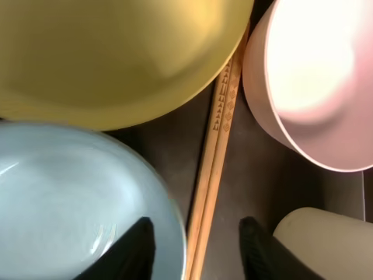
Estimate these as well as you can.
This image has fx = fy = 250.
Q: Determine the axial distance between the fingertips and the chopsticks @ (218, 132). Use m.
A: 0.078 metres
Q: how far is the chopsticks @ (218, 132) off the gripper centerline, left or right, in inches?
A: 0.6 inches to the right
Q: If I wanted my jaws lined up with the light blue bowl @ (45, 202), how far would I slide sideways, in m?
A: 0.081 metres to the left
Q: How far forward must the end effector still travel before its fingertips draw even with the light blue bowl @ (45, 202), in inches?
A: 1.5 inches
